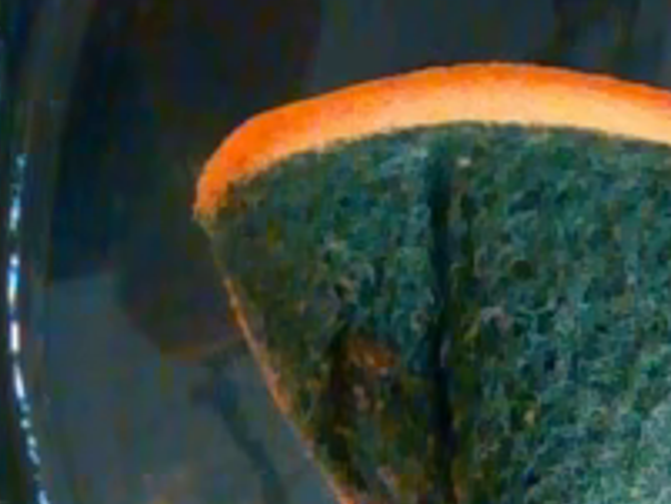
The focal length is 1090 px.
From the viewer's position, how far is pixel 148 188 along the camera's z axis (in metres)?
0.176

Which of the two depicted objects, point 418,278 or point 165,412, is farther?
point 165,412

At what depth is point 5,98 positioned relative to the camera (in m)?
0.159

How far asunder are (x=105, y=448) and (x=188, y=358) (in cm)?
2.0

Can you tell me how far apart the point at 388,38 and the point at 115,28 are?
0.042 meters

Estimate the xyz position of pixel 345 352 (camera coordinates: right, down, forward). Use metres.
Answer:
(0.001, 0.007, 0.076)

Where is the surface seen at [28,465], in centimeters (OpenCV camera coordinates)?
(-4.6, 3.3, 18.1)

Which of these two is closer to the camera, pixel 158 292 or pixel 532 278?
pixel 532 278

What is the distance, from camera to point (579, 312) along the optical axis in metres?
0.073

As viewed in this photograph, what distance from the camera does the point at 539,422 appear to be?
73mm

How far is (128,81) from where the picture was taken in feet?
0.560

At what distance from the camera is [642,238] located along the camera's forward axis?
0.072m

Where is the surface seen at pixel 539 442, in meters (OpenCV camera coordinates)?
(0.014, 0.013, 0.073)

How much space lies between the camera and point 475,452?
7.4 cm

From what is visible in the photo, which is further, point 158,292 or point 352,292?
point 158,292

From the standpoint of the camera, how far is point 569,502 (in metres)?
0.074

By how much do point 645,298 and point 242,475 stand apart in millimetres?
132

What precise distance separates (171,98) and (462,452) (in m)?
0.111

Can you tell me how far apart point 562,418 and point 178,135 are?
11.3 cm

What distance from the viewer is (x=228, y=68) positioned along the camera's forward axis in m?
0.173

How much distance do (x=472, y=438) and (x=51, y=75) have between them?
4.35 inches
